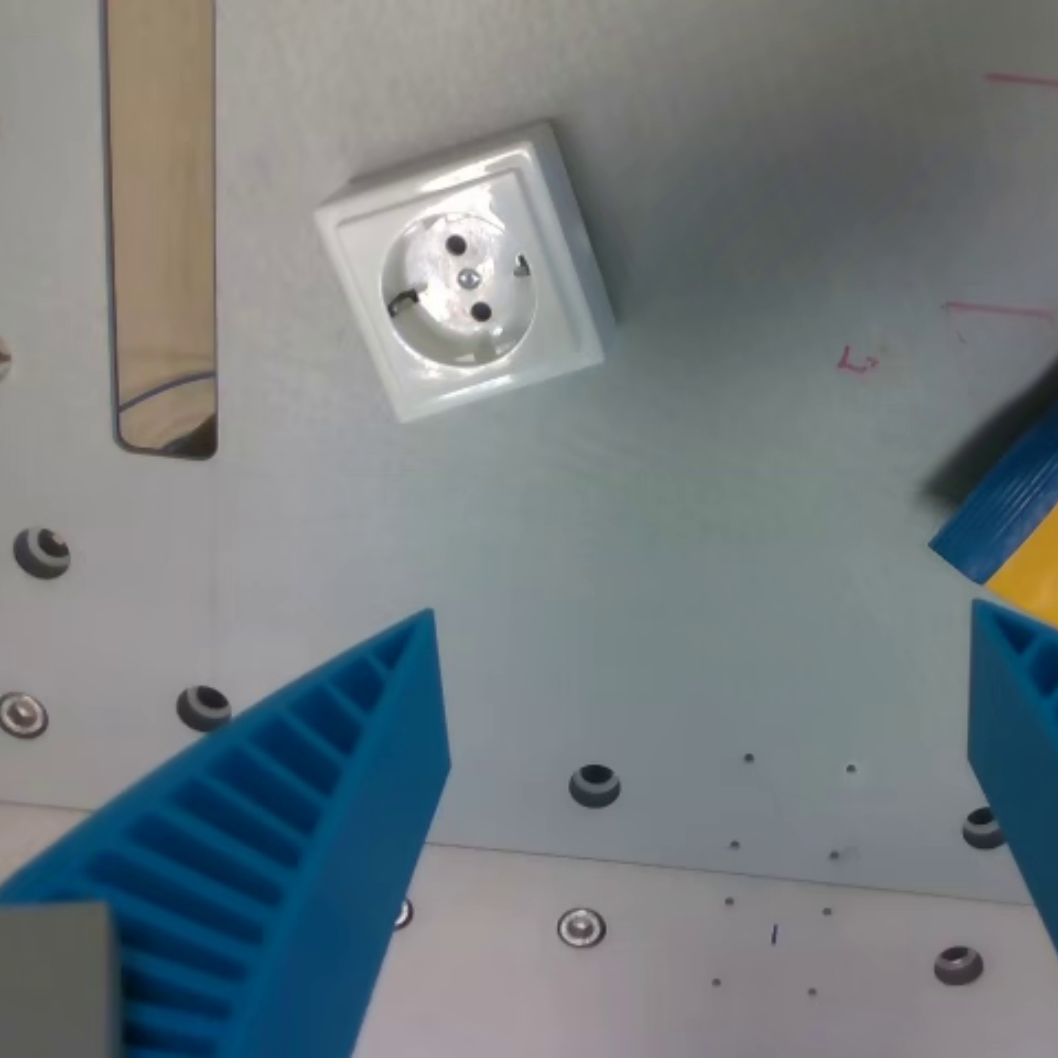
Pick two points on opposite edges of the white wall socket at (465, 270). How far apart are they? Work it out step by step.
True size ≈ 6.2 cm
Opposite edges: (431, 159), (502, 389)
Apparent size = √((502 - 431)² + (389 - 159)²) = 241 px
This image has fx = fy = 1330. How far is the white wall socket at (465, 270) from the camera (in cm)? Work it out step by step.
Depth = focal length × true size / apparent size = 1330 × 6.2 / 241 = 34.2 cm
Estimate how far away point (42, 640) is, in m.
0.45
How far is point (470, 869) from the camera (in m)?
0.48
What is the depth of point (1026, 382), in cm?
41.5
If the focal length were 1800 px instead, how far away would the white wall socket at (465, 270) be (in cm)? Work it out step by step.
Depth = focal length × true size / apparent size = 1800 × 6.2 / 241 = 46.3 cm
